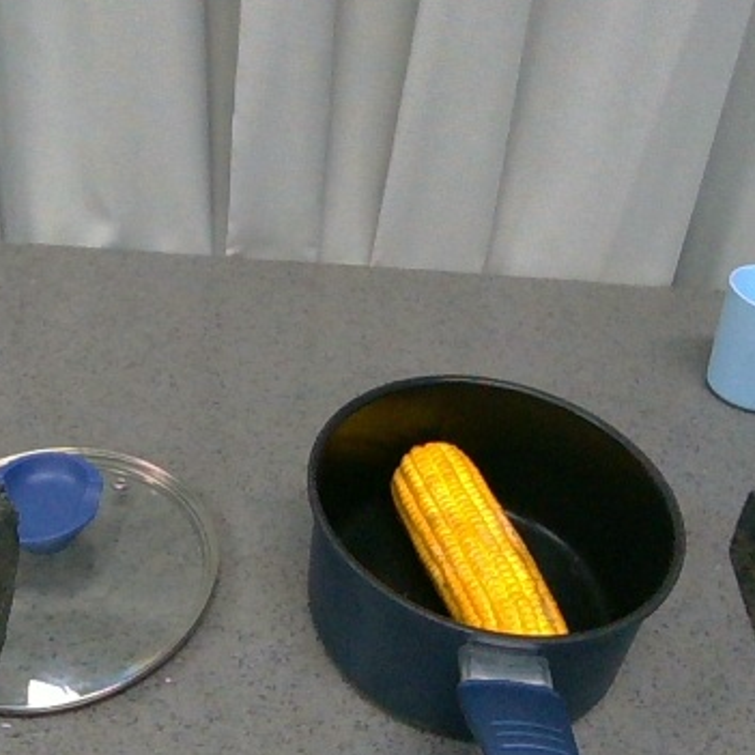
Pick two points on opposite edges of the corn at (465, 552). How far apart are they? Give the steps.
True size ≈ 4.4 cm
Edge pixels: (428, 572), (512, 528)
Size in pixels = √((512 − 428)² + (572 − 528)²) = 95 px
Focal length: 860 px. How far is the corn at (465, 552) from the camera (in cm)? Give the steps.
Depth = focal length × true size / size in pixels = 860 × 4.4 / 95 = 39.8 cm
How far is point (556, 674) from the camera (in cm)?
33.1
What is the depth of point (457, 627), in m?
0.325
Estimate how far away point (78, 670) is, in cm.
39.0
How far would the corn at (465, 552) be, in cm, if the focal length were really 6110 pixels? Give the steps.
Depth = focal length × true size / size in pixels = 6110 × 4.4 / 95 = 283.0 cm
